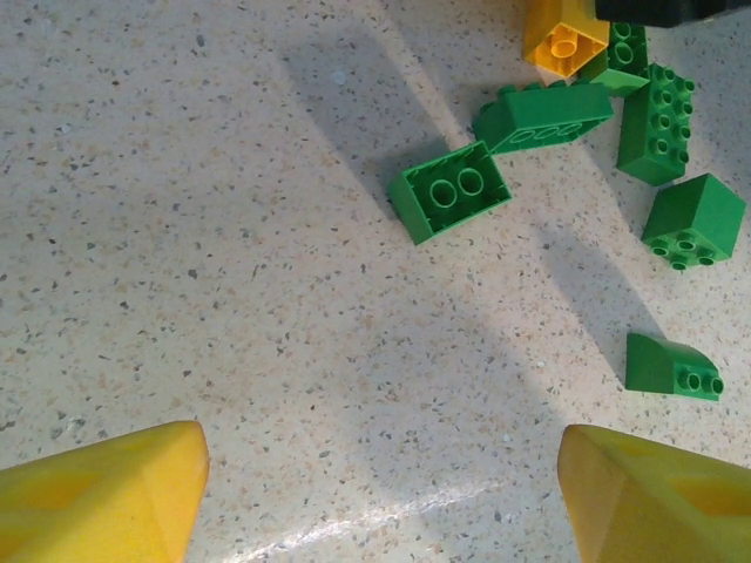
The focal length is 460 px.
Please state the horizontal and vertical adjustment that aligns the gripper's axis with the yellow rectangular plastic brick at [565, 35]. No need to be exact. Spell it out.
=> nine centimetres right; eight centimetres up
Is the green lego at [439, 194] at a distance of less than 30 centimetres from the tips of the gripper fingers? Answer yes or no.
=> yes
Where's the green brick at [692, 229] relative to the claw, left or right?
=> right
